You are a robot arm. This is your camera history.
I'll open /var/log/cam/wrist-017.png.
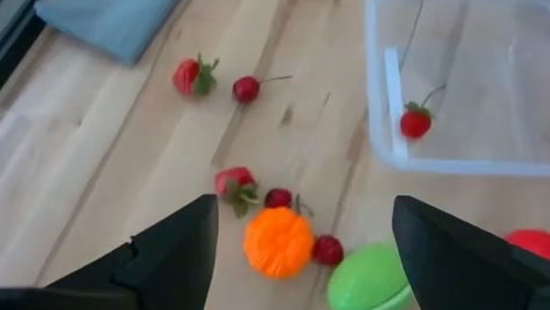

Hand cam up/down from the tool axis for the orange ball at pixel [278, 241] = Down
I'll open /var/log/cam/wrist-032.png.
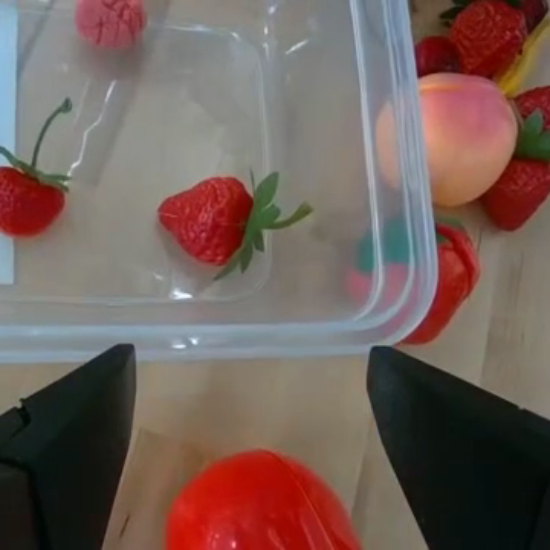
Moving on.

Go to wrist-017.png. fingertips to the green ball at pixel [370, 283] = 181 mm
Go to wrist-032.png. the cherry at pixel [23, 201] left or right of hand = Left
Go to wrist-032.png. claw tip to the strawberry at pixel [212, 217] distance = 75 mm
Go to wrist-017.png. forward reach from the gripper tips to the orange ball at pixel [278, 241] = 139 mm
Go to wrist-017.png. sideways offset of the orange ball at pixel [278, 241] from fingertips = 6 mm to the left
